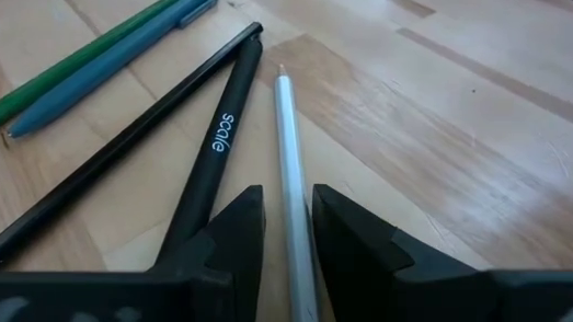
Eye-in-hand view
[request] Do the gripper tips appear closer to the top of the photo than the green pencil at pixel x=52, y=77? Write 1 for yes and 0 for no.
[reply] 0.
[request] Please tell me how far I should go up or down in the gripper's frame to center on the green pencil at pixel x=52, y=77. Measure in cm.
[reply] It's 3.2 centimetres up in the gripper's frame.
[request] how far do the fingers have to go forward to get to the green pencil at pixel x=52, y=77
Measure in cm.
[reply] 3.4 centimetres ahead.
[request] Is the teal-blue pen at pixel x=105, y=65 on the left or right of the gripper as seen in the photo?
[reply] Looks like left.
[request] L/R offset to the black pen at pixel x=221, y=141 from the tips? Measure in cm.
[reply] From here, 2.0 centimetres left.
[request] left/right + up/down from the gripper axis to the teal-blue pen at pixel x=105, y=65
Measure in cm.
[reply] Shift 6.7 centimetres left and 3.6 centimetres up.
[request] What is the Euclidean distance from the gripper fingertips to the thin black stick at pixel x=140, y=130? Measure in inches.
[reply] Something like 2.1 inches.
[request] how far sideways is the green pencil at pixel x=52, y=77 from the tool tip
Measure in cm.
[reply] Approximately 8.4 centimetres left.
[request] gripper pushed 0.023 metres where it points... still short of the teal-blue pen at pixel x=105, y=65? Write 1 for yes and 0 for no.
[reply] 1
